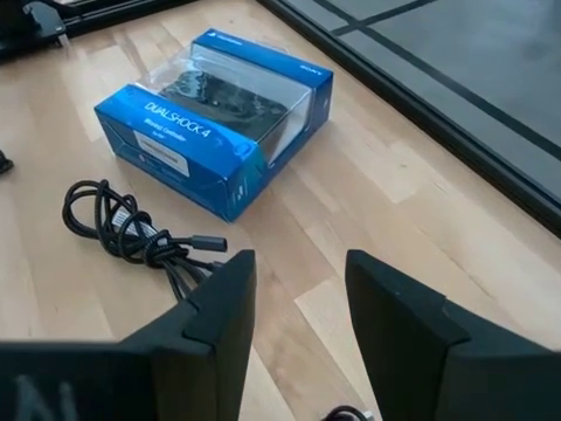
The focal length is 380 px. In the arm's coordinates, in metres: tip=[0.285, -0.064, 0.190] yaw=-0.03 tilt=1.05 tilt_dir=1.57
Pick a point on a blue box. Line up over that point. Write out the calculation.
Blue box: at (217, 117)
Going straight down, the gripper lands at: (290, 416)
Gap right in the image ~ -0.061 m
Gap up in the image ~ 0.249 m
Image right, in the arm's axes = (cos(yaw), sin(yaw)) = (cos(-0.03), sin(-0.03)) = (1.000, -0.030)
Image up, in the arm's axes = (-sin(yaw), cos(yaw)) = (0.030, 1.000)
Move = gap right * image right + gap up * image up = -0.061 * (1.000, -0.030) + 0.249 * (0.030, 1.000) = (-0.054, 0.251) m
New position = tip + move = (0.285, -0.064) + (-0.054, 0.251) = (0.231, 0.187) m
Length of the move = sqrt((-0.054)**2 + 0.251**2) = 0.257 m
Already lined up (within 0.02 m)? 0.257 >= 0.02, so no
